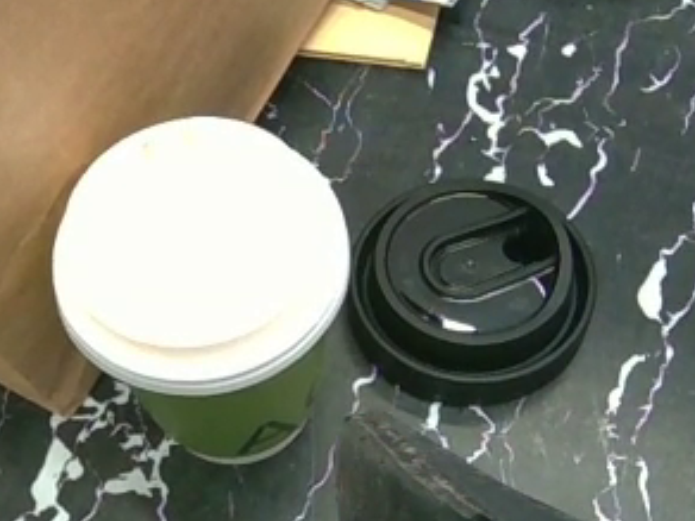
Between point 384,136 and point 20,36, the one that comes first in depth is point 20,36.
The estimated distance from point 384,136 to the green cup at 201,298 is 19 cm.
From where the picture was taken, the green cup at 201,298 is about 29 cm away.
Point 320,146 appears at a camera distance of 47 cm.
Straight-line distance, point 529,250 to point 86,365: 17 cm.
